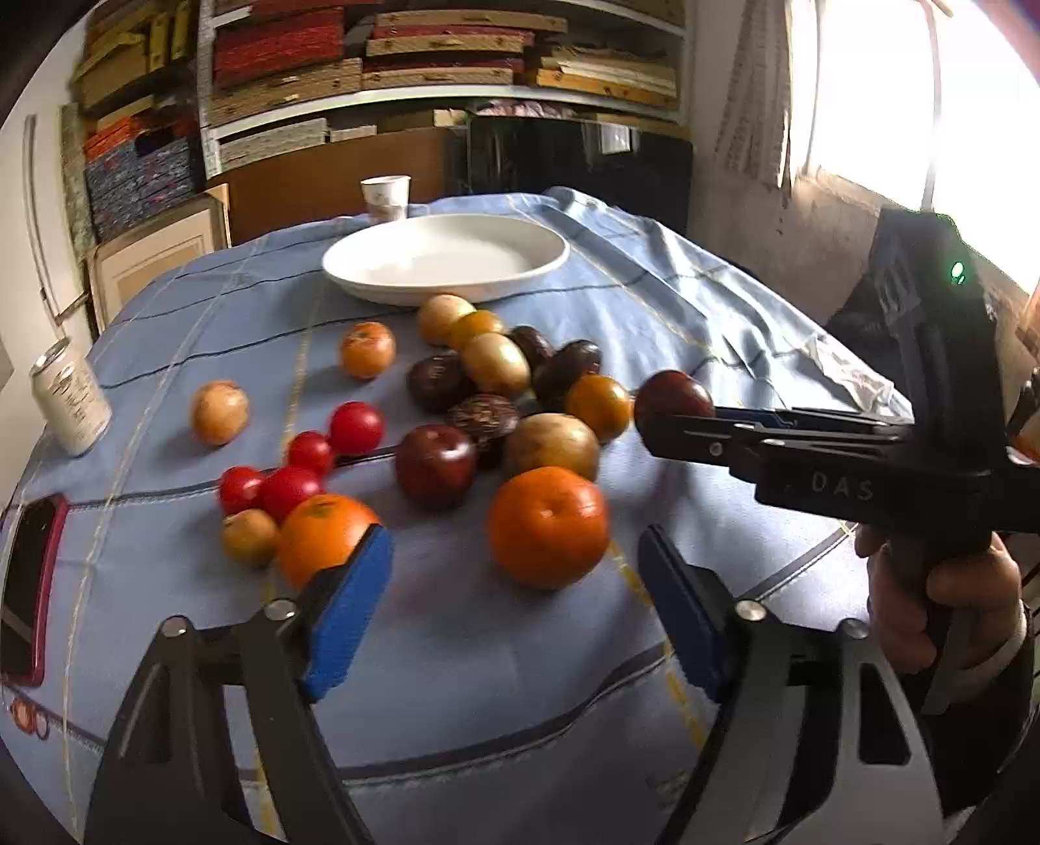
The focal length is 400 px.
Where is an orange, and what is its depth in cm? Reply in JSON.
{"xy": [546, 520], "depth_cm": 13.9}
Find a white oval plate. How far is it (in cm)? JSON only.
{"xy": [474, 256], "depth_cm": 44.1}
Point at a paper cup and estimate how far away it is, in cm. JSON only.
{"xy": [384, 192], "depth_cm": 49.8}
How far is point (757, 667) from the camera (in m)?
0.05
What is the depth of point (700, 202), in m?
1.46
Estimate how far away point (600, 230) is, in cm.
56.3
